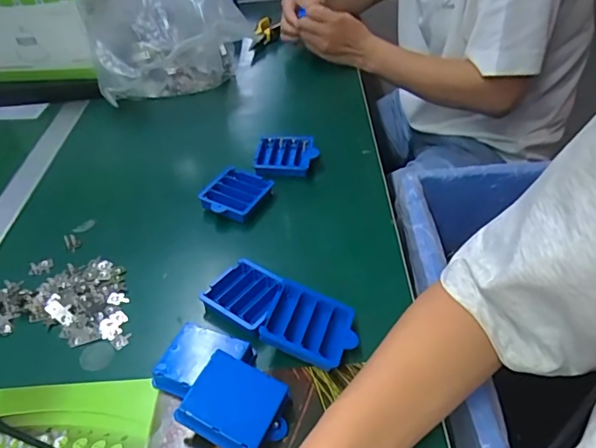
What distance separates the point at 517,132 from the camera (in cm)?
92.8

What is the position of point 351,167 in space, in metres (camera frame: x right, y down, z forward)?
(0.066, -0.070, 0.644)

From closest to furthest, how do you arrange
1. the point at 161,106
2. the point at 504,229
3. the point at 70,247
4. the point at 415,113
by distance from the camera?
the point at 504,229 < the point at 70,247 < the point at 161,106 < the point at 415,113

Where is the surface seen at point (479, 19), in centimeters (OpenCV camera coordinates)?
(26.0, -29.1, 76.5)

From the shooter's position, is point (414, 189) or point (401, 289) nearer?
point (401, 289)

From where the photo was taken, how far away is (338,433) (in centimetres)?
28.7

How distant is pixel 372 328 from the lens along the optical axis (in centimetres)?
43.5

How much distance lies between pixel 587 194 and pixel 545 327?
0.329ft

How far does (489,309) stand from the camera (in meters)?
0.353

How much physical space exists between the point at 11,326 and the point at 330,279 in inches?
12.25

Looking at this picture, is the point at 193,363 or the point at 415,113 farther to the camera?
the point at 415,113

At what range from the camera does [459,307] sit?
35.7 cm

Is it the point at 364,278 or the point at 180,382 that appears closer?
the point at 180,382

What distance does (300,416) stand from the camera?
0.369 m

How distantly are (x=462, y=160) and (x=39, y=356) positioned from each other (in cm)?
77.9

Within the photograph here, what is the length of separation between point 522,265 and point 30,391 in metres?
0.389

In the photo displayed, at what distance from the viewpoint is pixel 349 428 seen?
290mm

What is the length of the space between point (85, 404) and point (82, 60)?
618mm

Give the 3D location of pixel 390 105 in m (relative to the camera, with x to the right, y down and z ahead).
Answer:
(0.200, -0.256, 1.131)

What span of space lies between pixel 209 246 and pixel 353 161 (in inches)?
9.20

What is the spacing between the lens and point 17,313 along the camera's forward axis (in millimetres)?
457

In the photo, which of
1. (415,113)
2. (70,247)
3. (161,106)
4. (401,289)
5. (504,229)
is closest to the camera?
(504,229)

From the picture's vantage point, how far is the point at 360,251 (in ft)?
1.728
